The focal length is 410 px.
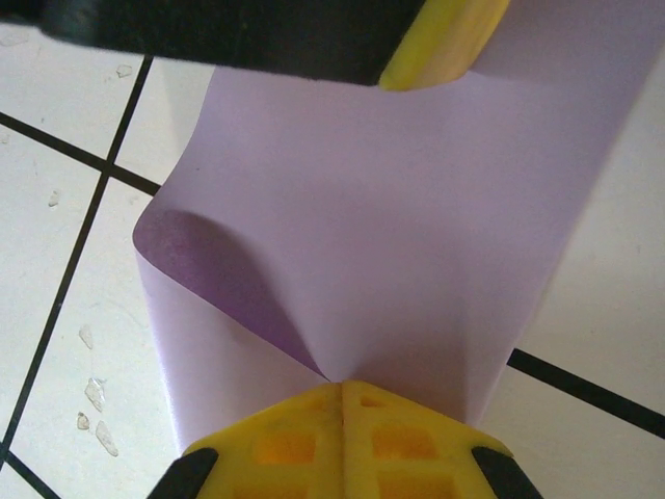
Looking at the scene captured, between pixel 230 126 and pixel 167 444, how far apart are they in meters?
0.089

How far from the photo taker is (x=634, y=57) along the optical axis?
0.264 ft

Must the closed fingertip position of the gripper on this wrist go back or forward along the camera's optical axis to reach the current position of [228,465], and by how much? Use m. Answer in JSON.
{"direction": "back", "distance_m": 0.033}

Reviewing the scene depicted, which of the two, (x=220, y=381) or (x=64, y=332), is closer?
(x=220, y=381)

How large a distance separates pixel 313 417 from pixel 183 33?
2.46 inches

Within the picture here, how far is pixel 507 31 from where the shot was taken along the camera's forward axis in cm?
8.9

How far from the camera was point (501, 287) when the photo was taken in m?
0.086

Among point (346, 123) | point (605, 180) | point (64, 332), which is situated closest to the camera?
point (605, 180)

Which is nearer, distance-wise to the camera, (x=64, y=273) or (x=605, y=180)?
(x=605, y=180)

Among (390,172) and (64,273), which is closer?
(390,172)

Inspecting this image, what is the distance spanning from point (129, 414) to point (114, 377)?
12mm

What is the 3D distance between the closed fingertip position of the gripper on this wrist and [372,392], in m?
0.013

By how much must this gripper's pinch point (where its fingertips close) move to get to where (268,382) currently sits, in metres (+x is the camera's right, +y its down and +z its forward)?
(-0.018, -0.002, 0.011)

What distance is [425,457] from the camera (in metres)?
0.069

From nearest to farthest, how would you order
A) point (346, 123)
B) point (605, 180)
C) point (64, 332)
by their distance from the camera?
point (605, 180) → point (346, 123) → point (64, 332)

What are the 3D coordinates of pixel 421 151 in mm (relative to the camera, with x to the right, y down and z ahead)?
(20, -23, 94)

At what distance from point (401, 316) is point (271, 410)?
0.114 feet

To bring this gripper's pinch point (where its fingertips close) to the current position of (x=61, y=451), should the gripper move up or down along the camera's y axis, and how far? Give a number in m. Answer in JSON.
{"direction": "down", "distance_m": 0.027}

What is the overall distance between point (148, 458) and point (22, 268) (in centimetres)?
7.9

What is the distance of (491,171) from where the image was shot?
0.088m

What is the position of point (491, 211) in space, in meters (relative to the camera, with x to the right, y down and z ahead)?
(0.034, -0.009, 0.088)

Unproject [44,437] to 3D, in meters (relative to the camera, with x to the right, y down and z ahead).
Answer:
(-0.092, 0.058, 0.129)

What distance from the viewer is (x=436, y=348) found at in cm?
9.0

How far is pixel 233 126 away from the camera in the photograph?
11.2cm

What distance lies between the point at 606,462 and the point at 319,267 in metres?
0.070

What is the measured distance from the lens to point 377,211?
0.096 meters

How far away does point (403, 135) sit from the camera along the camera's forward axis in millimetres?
96
